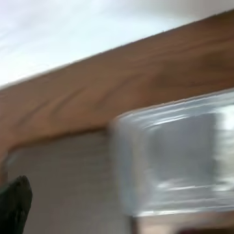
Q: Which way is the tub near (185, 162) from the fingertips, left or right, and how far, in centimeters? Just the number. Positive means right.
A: 8.9
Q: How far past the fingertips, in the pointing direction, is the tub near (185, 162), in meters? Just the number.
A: 0.214
